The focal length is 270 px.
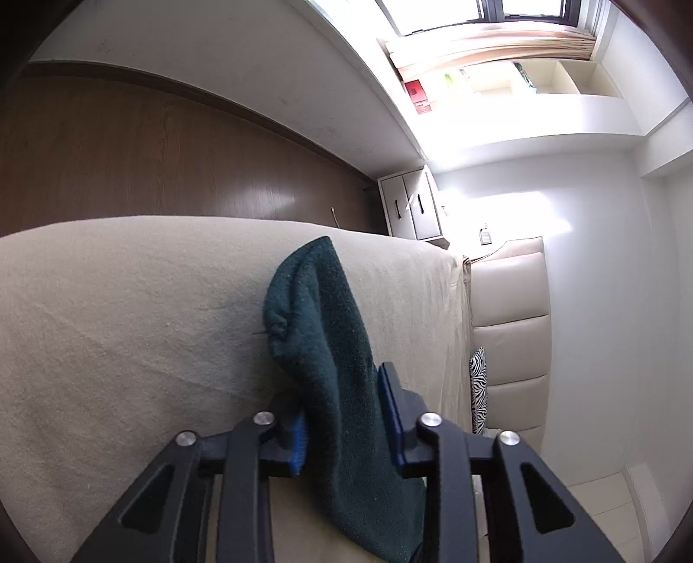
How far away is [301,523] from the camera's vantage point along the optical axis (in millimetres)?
112

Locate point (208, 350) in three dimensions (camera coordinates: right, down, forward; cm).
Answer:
(-5.6, 2.1, 9.6)

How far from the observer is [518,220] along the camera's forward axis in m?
1.542

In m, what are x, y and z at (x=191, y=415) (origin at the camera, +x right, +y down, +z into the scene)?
(-0.059, 0.045, 0.082)

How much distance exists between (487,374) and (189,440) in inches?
73.59

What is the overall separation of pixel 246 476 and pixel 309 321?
0.069 m

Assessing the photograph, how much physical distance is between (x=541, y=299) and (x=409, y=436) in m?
1.840

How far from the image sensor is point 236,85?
587 mm

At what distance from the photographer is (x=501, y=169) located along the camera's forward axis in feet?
5.086

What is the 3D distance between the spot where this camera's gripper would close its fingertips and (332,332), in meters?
0.022

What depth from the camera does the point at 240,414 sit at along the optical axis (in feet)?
0.334

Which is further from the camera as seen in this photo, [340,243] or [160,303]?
[340,243]

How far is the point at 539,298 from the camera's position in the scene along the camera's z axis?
1.415 meters

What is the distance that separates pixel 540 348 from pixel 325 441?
189.8 centimetres

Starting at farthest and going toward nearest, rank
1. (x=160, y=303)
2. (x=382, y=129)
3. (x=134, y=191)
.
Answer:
(x=382, y=129), (x=134, y=191), (x=160, y=303)

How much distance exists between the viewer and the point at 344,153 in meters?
1.221

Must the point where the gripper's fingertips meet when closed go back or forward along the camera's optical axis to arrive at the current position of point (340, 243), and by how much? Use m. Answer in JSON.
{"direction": "forward", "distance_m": 0.097}

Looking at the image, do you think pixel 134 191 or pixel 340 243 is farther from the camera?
pixel 134 191

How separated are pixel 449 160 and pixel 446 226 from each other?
48.6 cm

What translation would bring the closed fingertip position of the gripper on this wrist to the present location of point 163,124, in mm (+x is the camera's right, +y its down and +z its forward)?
(-496, -505, 343)

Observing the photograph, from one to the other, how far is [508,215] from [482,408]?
1.325 m

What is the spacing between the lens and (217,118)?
0.640m

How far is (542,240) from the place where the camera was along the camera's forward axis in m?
1.405

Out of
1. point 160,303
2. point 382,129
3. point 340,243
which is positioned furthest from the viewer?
point 382,129

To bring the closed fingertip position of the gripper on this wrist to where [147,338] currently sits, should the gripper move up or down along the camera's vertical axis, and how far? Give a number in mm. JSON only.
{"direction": "up", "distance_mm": 20}

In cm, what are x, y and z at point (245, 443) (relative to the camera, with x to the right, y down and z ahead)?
(-3.0, 4.3, 6.5)

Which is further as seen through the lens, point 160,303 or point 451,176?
point 451,176
